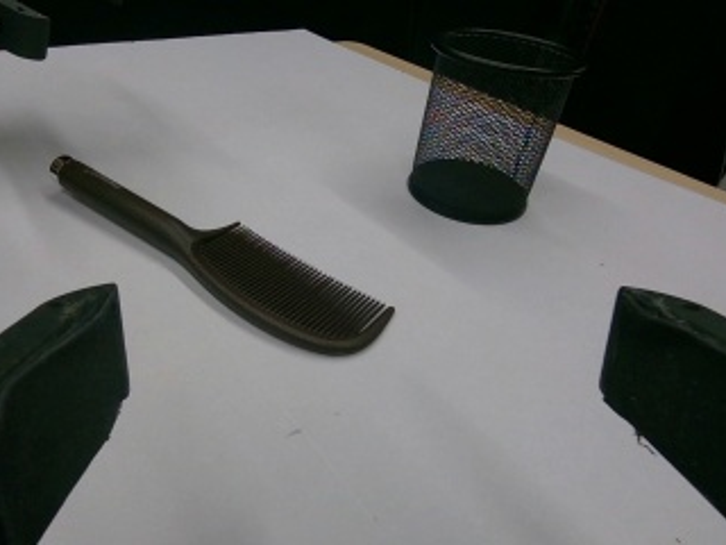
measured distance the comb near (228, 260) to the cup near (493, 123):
17.1cm
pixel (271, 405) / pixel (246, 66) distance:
44.5cm
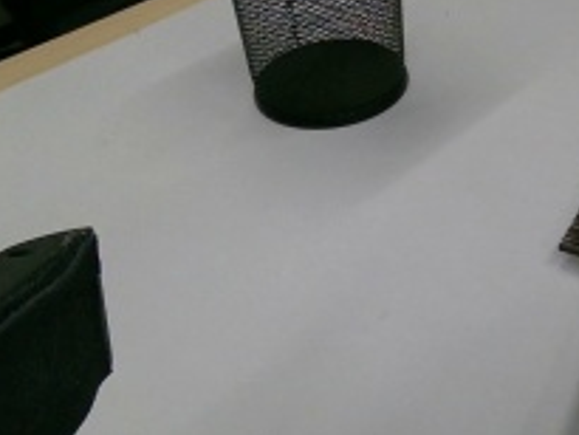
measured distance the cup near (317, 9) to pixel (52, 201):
15.0cm
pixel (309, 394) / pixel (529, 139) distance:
16.0cm
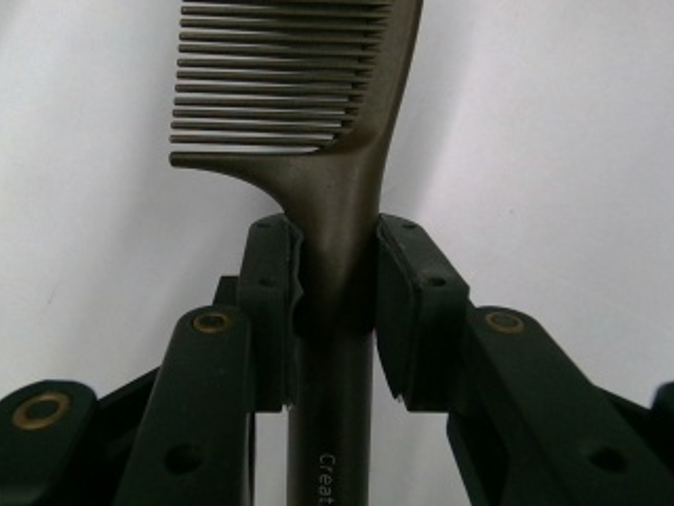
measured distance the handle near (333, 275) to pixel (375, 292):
1.1cm
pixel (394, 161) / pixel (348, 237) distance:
6.1cm
